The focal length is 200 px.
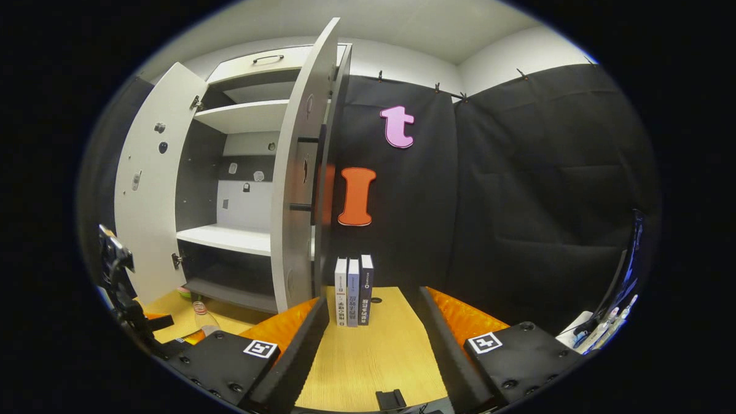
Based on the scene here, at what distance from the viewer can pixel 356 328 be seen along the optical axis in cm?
53.1

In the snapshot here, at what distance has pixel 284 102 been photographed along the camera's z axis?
1.392ft

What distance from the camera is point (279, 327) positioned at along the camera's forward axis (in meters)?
0.09

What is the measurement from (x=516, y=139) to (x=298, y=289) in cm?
101.5

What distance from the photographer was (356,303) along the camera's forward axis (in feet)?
1.74

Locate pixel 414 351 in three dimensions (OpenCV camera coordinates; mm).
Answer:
(139, 477, 412)

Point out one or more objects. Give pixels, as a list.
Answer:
- bottle (204, 318)

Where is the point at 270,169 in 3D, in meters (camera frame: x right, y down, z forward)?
(-0.364, -0.159, 0.651)

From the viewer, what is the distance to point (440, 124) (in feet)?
3.10

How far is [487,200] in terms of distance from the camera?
80.3 cm

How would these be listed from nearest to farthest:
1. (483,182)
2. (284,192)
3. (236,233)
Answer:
(284,192) → (236,233) → (483,182)

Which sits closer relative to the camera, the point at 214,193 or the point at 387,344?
the point at 387,344

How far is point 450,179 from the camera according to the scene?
942mm

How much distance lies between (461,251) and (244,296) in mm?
968

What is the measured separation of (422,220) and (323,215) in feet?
1.99

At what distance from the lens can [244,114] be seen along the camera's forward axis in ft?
1.50

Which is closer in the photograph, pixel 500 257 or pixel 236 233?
pixel 236 233

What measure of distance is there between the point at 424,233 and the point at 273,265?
0.83 m
